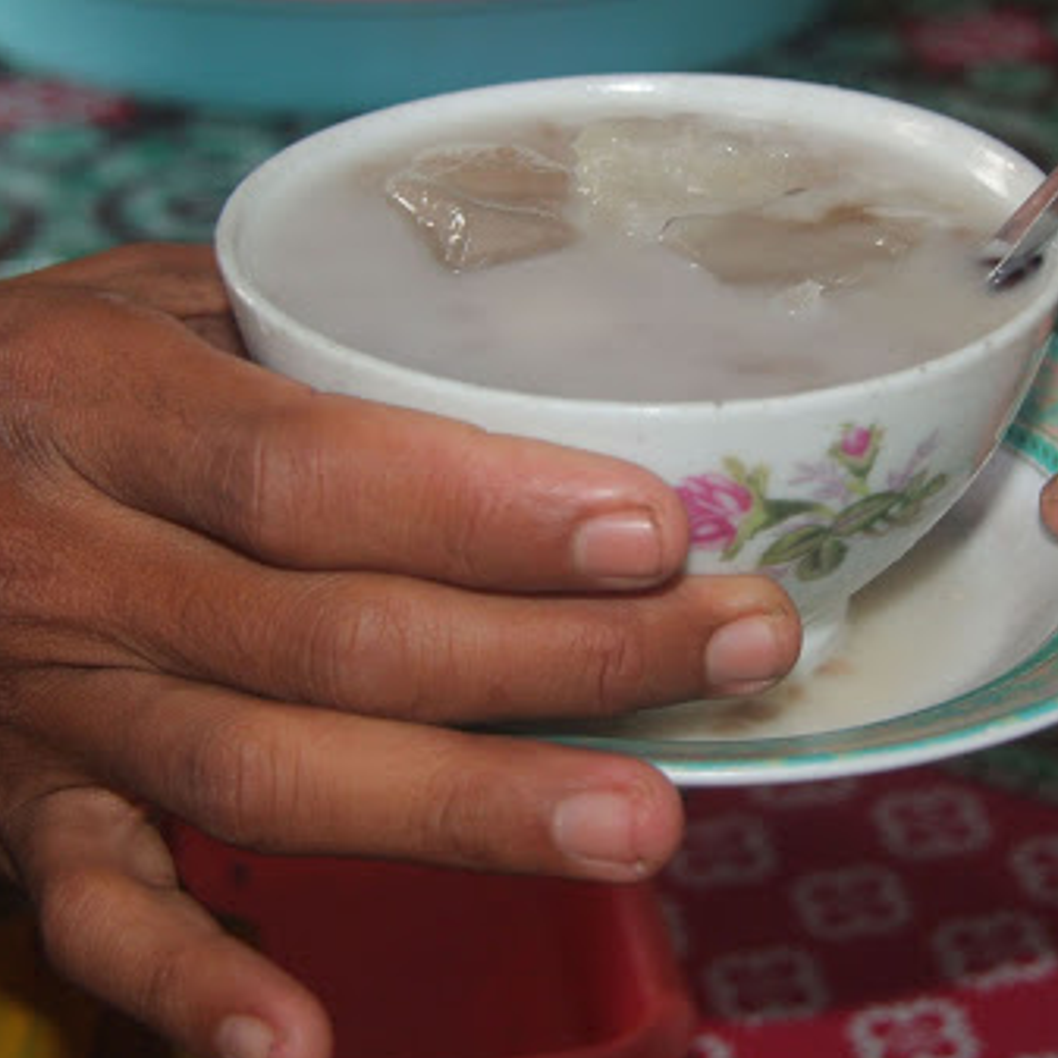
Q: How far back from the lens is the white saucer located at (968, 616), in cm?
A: 46.9 centimeters
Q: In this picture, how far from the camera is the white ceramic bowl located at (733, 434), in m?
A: 0.396 meters
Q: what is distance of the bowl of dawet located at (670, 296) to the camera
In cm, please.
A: 43.3 centimeters
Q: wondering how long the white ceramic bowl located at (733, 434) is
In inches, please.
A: 4.3 inches
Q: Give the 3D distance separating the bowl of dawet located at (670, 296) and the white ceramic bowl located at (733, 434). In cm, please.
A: 4.2 centimeters
